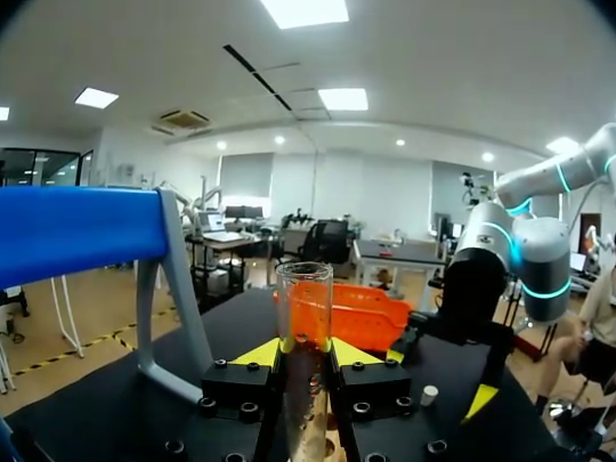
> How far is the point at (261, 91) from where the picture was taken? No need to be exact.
2.81 m
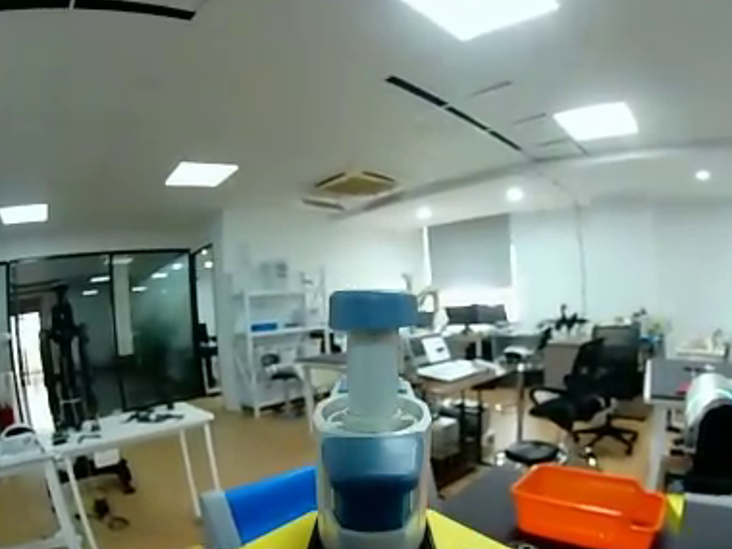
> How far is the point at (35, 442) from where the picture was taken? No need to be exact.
1.21 m
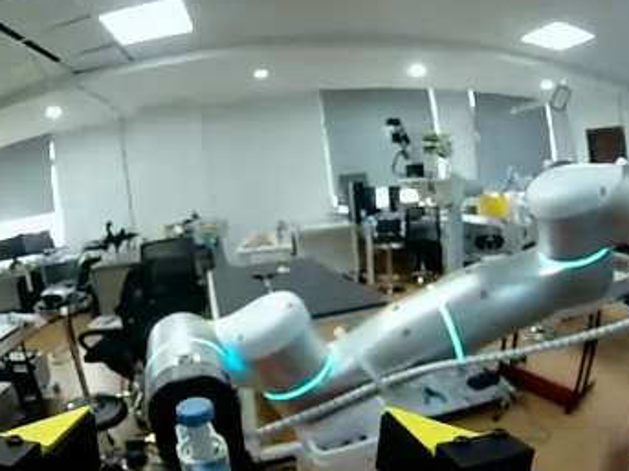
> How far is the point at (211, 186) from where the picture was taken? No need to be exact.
4.79 m
